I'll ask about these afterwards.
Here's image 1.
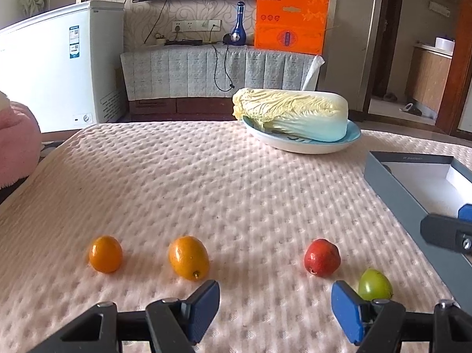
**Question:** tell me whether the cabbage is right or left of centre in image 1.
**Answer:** Right

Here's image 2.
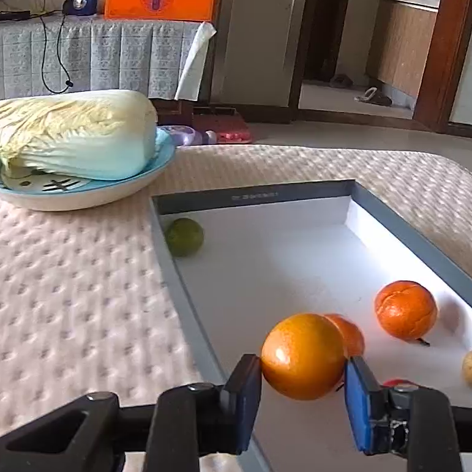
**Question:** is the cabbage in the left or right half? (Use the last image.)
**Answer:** Left

